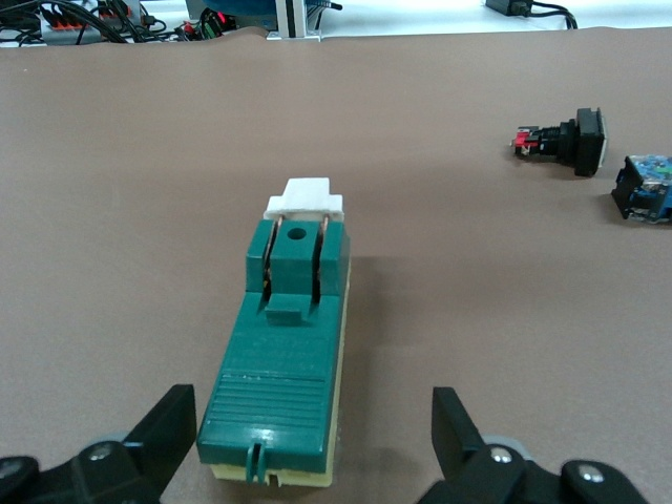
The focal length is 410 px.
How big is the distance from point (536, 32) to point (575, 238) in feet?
1.682

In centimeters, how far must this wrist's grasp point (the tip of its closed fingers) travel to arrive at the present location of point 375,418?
2.6

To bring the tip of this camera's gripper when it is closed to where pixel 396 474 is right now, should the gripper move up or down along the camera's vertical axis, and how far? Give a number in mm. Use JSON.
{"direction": "down", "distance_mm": 19}

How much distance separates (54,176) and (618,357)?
0.403 metres

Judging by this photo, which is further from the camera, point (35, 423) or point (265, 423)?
point (35, 423)

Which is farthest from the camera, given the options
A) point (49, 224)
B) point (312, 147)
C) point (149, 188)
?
point (312, 147)

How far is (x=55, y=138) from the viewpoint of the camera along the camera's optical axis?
38.4 cm

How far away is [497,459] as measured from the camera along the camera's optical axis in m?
0.103

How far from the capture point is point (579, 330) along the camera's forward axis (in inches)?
7.80

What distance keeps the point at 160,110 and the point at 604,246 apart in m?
0.420

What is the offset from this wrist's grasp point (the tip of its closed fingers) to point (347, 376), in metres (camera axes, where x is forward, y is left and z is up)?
(0.018, -0.014, 0.008)

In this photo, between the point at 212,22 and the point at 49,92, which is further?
the point at 212,22

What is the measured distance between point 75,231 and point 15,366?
108 mm

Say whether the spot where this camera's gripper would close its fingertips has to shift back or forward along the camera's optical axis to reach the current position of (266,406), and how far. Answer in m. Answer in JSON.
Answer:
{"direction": "back", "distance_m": 0.024}

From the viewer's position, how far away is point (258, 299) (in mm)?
177

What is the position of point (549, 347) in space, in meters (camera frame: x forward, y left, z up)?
(0.191, -0.100, -0.043)

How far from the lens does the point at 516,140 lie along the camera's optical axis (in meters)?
0.322

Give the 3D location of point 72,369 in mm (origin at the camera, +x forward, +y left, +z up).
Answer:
(190, 125, -53)

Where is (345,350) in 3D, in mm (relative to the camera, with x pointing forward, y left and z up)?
(194, -3, -45)

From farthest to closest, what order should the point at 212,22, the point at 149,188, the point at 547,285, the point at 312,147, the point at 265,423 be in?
the point at 212,22
the point at 312,147
the point at 149,188
the point at 547,285
the point at 265,423

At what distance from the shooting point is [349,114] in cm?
40.1

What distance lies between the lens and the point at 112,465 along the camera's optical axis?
0.100 m

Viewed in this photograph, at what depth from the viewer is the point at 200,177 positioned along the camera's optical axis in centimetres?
31.9

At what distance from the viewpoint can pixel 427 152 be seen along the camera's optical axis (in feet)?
1.109

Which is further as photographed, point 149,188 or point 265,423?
point 149,188

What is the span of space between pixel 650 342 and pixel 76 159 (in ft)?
1.399

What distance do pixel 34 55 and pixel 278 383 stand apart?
0.725m
